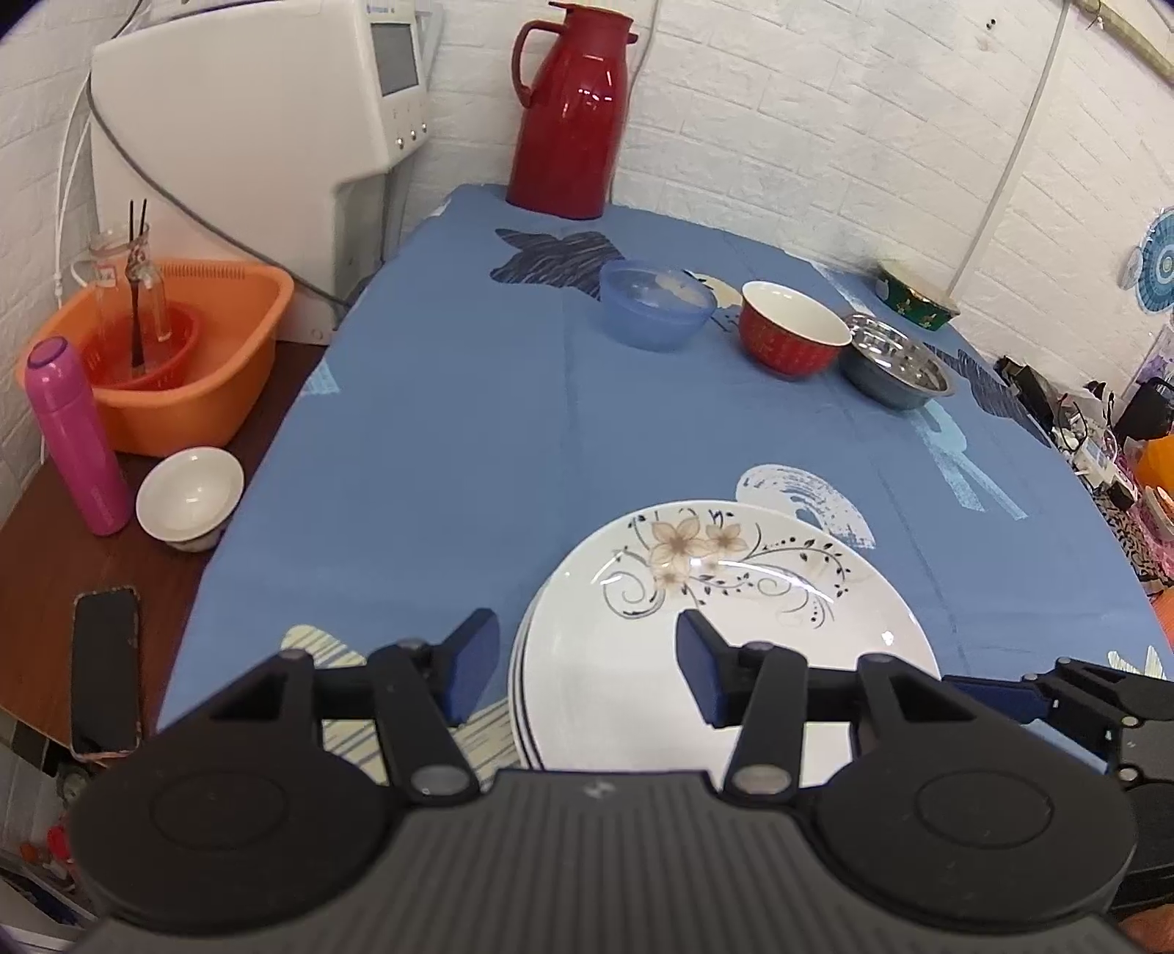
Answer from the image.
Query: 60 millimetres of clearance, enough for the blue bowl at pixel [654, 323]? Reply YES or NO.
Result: NO.
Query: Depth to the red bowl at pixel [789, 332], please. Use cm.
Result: The red bowl at pixel [789, 332] sits about 40.9 centimetres away.
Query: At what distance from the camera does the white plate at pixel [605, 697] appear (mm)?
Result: About 203 millimetres from the camera.
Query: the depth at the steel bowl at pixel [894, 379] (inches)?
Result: It's roughly 17.1 inches from the lens.
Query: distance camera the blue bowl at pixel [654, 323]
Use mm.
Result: It's about 409 millimetres away.
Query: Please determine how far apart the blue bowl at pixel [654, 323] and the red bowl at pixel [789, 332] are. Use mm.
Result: Best guess: 109 millimetres.
